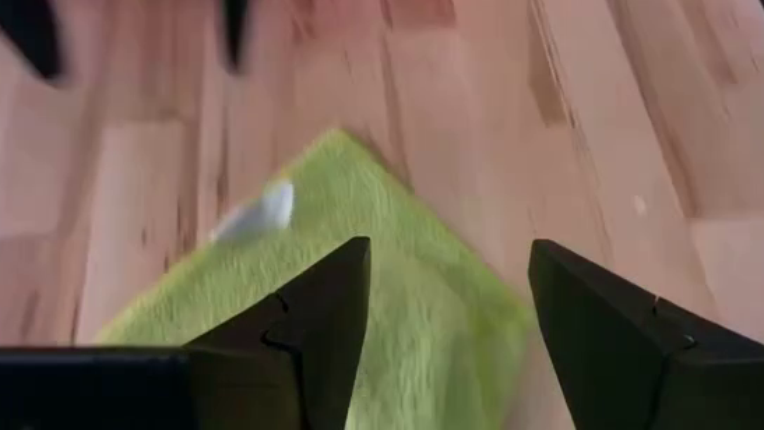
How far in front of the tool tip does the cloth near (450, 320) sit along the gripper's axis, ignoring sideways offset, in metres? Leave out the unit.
0.060

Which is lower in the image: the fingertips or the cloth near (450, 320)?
the cloth near (450, 320)

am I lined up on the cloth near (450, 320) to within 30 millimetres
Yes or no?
no

